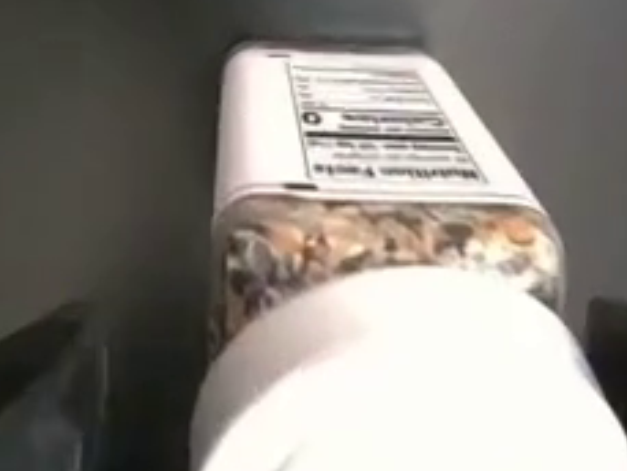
Query: What is the distance between the camera and point (162, 302)? (in centimetres) Number only.
Result: 19.5
Query: Measured from the camera, is point (343, 329) farther than point (392, 94)?
Result: no
Query: Which one is farther, camera-wise: point (433, 83) or point (472, 83)?
Result: point (472, 83)
Query: Tell me the distance from the viewpoint to point (433, 69). (in centimetres) Number only.
Result: 15.6
Query: How far from the camera would you say point (294, 228) is? (in centimetres) Number only.
Result: 9.2
Query: need distance point (392, 94) to point (433, 83)
(in centimetres) Number only.
Result: 1.3
